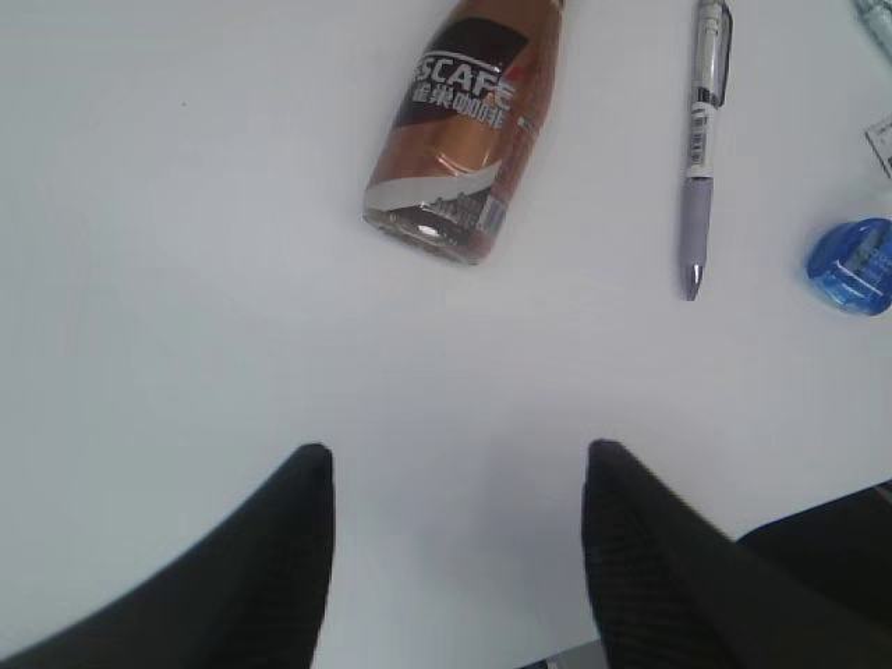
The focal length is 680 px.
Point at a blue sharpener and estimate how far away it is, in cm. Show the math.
Location: (853, 265)
Endpoints: (848, 222), (848, 312)
Size in pixels = 312 - 222 = 90 px
Actual size ≈ 4.1 cm
Distance = focal length × actual size / size in pixels = 680 × 4.1 / 90 = 31.0 cm
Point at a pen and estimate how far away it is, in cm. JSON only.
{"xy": [703, 138], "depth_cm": 31.1}
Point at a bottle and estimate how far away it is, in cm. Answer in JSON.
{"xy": [462, 124], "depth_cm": 25.9}
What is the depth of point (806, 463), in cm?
32.4
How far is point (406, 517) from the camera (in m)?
0.317
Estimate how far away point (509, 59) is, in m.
0.262
